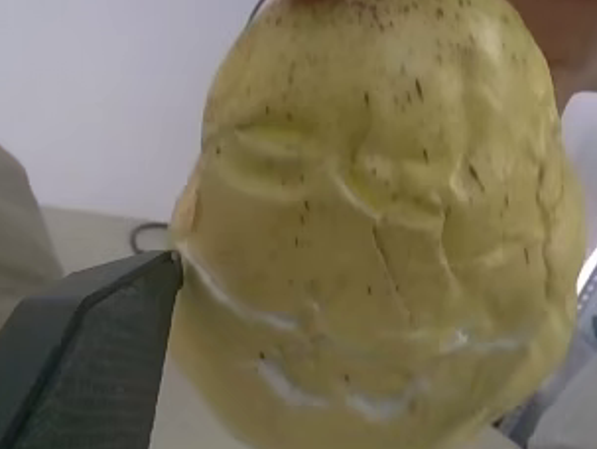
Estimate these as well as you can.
What distance separates point 312,282 from the fruit near 377,227? Not visible? Then just say "absent".
1.0 centimetres.
Please report the distance between the lens and point 566,306.
10.1 centimetres.
